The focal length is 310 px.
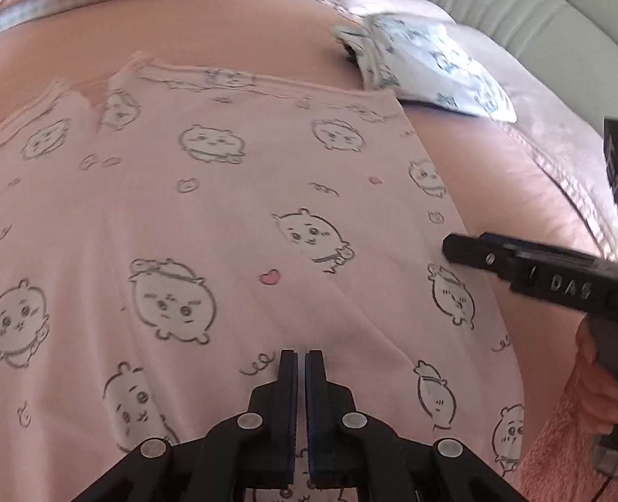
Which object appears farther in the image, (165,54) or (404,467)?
(165,54)

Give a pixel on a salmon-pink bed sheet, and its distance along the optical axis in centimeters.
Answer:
(252, 49), 32.7 centimeters

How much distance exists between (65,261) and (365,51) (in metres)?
0.37

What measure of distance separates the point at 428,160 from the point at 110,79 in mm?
318

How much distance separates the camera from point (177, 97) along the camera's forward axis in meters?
0.22

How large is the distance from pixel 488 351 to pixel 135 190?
0.24 meters

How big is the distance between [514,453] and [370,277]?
0.475 feet

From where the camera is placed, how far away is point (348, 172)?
0.720ft

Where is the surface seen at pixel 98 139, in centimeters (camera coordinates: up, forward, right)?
(8.6, 18.0, -15.3)

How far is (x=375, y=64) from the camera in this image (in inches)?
12.16

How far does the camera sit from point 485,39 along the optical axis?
589 mm

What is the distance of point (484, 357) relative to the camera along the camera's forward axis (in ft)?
0.52

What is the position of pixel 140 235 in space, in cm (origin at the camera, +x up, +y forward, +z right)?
(0.9, 14.6, -8.8)

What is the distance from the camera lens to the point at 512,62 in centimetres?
53.7

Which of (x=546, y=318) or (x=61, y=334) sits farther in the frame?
(x=546, y=318)

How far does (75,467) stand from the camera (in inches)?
3.15

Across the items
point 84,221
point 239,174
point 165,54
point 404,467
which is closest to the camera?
point 404,467

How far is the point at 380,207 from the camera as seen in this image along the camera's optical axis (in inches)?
8.15
